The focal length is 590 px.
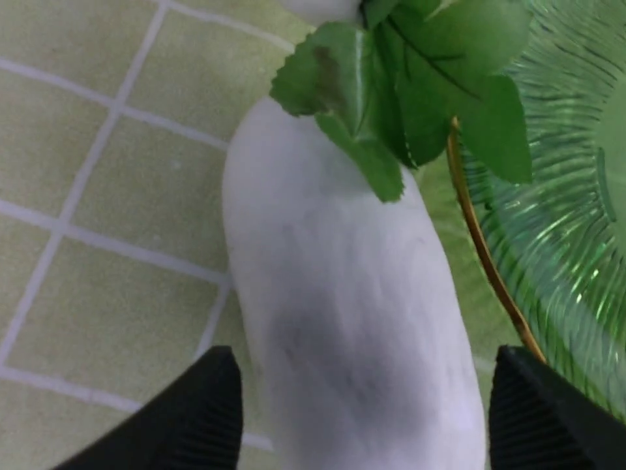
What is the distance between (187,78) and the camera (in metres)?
0.19

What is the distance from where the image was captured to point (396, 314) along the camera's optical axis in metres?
0.13

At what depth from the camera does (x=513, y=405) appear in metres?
0.10

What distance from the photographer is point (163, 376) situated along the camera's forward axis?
16.8 centimetres

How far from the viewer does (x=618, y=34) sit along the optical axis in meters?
0.22

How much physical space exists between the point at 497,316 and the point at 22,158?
0.497ft

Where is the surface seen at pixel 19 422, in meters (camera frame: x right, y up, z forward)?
(-0.076, -0.049, 0.160)

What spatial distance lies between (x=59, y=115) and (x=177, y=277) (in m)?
0.06

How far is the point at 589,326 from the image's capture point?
19.0 cm

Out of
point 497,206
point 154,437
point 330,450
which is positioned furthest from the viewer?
point 497,206

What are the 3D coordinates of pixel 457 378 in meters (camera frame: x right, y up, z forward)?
(0.034, -0.034, 0.136)

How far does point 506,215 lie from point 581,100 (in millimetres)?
59

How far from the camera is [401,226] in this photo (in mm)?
140

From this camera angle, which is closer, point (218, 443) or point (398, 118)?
point (218, 443)

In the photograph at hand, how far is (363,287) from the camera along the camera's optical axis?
134 mm

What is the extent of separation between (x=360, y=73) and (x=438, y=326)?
0.06 meters

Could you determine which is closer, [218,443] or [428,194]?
[218,443]

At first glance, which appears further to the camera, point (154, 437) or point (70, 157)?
point (70, 157)

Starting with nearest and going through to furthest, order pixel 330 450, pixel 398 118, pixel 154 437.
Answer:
pixel 154 437 → pixel 330 450 → pixel 398 118

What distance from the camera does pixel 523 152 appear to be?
0.15m

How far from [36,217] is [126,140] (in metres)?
0.03

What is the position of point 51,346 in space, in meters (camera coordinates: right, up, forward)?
(-0.070, -0.030, 0.165)

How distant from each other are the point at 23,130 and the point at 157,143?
0.04 metres
